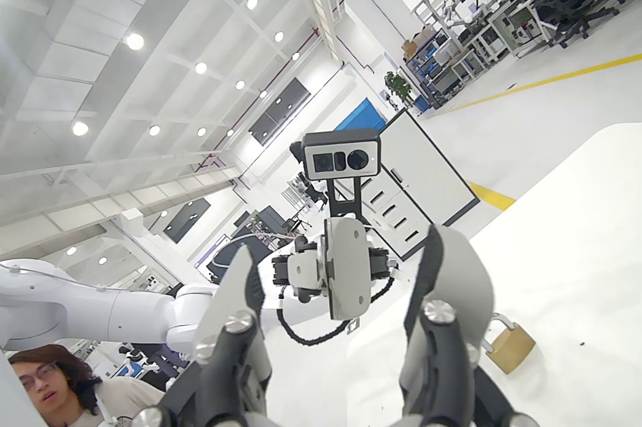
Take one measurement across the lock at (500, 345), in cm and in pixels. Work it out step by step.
True size ~ 4.2 cm
Opposite edges: (489, 357), (520, 326)
Size in the image = sqrt((520 - 489)**2 + (357 - 326)**2) = 44 px
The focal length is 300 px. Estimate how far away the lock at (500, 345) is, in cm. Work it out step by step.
Distance from the camera = focal length * true size / size in the image = 300 * 4.2 / 44 = 28.6 cm
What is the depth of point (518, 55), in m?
4.331
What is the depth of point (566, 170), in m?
0.441
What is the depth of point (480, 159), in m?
2.898
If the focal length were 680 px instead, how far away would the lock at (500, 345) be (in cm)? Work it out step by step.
Distance from the camera = focal length * true size / size in the image = 680 * 4.2 / 44 = 64.9 cm
